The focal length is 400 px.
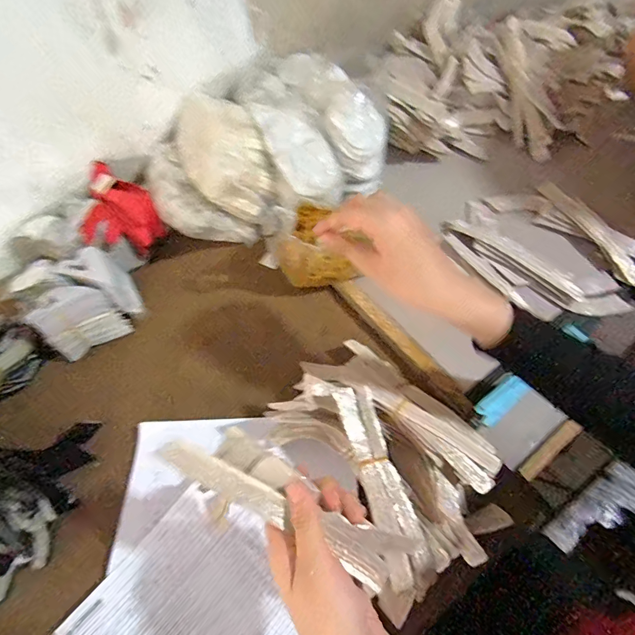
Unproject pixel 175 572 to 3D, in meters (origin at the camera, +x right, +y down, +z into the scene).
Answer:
(-0.139, 0.251, 0.393)

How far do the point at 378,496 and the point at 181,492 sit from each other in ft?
0.688

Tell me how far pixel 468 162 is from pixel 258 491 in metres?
0.581

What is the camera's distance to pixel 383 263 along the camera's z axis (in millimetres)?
350

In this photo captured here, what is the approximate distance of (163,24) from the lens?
548mm

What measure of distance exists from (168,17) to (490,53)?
0.489m

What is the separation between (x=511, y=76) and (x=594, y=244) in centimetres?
31.5

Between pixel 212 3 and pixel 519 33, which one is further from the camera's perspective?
pixel 519 33

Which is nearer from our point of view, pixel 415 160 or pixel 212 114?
pixel 212 114

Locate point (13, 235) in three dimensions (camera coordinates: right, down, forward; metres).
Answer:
(-0.421, -0.113, 0.578)

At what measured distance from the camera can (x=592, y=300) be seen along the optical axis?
1.613ft

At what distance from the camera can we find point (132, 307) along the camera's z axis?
542 millimetres

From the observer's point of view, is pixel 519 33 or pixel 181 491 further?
pixel 519 33

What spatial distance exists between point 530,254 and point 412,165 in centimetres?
23.2

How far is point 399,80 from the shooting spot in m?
0.652

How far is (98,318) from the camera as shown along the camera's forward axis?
0.526 meters

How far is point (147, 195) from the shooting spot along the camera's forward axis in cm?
57.7

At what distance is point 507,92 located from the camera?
64.5 cm

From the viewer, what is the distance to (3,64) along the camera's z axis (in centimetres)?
48.1

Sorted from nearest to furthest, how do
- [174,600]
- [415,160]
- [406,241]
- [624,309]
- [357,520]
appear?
[357,520] < [406,241] < [174,600] < [624,309] < [415,160]

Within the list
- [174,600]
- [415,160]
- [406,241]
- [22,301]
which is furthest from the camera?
[415,160]

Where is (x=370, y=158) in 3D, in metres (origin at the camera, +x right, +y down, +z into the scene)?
(0.072, -0.213, 0.543)

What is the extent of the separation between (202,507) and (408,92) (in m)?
0.657
